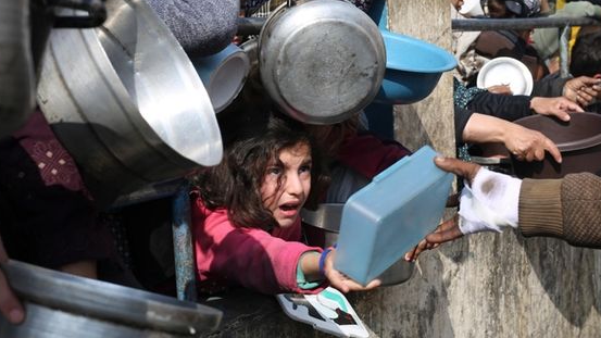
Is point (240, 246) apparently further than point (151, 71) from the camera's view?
Yes

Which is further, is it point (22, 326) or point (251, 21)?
point (251, 21)

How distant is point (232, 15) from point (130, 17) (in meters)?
0.55

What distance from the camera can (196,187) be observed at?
295 cm

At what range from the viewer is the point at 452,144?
4209mm

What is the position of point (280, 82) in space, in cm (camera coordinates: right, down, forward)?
(-5, -24, 286)

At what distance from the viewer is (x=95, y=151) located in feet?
6.05

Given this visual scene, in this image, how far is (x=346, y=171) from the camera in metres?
3.52

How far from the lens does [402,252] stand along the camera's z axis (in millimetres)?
2777

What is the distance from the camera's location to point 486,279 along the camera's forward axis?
14.3 ft

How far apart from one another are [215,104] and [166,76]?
631mm

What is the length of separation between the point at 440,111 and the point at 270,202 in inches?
54.6

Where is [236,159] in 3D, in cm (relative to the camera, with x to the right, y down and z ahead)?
(-19, -3, 299)

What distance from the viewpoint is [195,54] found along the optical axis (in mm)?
2589

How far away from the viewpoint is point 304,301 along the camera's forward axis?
3.06 metres

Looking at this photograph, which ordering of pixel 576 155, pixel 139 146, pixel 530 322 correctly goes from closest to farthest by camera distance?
pixel 139 146 < pixel 576 155 < pixel 530 322

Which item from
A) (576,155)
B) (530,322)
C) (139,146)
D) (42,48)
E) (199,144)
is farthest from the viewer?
(530,322)

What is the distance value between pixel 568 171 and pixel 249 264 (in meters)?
1.70

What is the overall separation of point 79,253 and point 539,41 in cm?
562

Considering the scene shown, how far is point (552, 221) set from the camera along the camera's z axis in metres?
3.01

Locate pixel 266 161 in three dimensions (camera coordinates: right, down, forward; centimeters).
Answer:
(-10, -2, 297)

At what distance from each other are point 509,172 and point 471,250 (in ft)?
1.17
